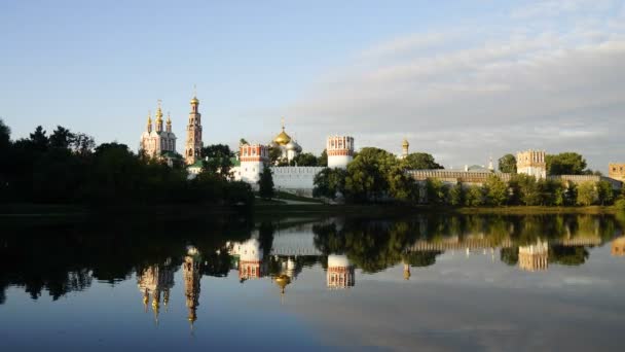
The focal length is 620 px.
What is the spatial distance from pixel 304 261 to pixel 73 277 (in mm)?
7038

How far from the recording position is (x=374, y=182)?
6122 cm

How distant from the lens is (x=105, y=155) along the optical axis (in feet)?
143

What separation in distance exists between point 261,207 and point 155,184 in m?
12.5

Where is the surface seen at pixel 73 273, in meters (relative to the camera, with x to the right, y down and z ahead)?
(-6.06, 2.46, 15.65)

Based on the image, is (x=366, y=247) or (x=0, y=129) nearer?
(x=366, y=247)

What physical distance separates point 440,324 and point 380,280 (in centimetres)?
485

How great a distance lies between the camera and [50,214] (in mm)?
39312

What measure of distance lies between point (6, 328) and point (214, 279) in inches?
239

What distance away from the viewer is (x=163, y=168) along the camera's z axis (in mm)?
49594

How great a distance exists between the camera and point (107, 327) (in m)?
10.0

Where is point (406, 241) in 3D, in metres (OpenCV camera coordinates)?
(4.06, 2.82, 26.61)

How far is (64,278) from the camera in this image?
14805 mm

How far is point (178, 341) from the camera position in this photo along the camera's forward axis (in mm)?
9234

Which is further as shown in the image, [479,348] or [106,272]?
[106,272]

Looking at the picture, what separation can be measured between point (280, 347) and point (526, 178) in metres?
66.6

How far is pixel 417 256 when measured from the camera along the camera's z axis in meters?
20.4

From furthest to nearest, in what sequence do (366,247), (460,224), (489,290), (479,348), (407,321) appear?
(460,224) → (366,247) → (489,290) → (407,321) → (479,348)

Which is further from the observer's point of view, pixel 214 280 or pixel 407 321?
pixel 214 280

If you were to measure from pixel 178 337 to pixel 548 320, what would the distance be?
618cm

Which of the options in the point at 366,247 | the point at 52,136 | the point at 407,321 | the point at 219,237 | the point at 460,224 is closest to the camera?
the point at 407,321

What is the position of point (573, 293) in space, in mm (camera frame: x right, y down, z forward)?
(5540, 2502, 13117)

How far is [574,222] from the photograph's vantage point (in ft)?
144
